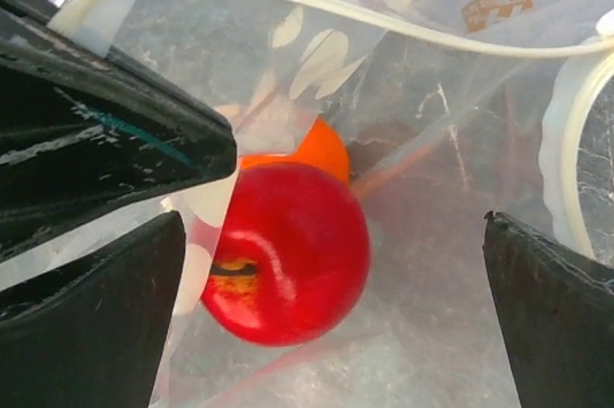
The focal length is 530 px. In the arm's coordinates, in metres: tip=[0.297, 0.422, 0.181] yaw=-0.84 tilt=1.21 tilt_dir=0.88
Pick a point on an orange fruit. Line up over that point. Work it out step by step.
Orange fruit: pixel (321, 150)
Going straight down, the gripper lands at: (439, 268)
Offset right in the picture ≈ -0.054 m
Offset up in the picture ≈ 0.064 m
Picture right, in the arm's axes = (cos(yaw), sin(yaw)) = (cos(-0.84), sin(-0.84)) = (0.667, -0.745)
Picture up, in the arm's axes = (-sin(yaw), cos(yaw)) = (0.745, 0.667)
Move = offset right · picture right + offset up · picture up = -0.054 · (0.667, -0.745) + 0.064 · (0.745, 0.667) = (0.012, 0.083) m
Target = tip + move = (0.297, 0.422) + (0.012, 0.083) = (0.309, 0.505) m
Length of the move = √(0.012² + 0.083²) = 0.084 m
Lined up already (within 0.02 m)? 0.084 ≥ 0.02, so no
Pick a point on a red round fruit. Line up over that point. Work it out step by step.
Red round fruit: pixel (292, 258)
Going straight down, the gripper lands at: (439, 268)
Offset right in the picture ≈ -0.037 m
Offset up in the picture ≈ -0.005 m
Picture right, in the arm's axes = (cos(yaw), sin(yaw)) = (cos(-0.84), sin(-0.84)) = (0.667, -0.745)
Picture up, in the arm's axes = (-sin(yaw), cos(yaw)) = (0.745, 0.667)
Move = offset right · picture right + offset up · picture up = -0.037 · (0.667, -0.745) + (-0.005) · (0.745, 0.667) = (-0.028, 0.024) m
Target = tip + move = (0.297, 0.422) + (-0.028, 0.024) = (0.269, 0.446) m
Length of the move = √((-0.028)² + 0.024²) = 0.037 m
Lined up already (within 0.02 m)? 0.037 ≥ 0.02, so no
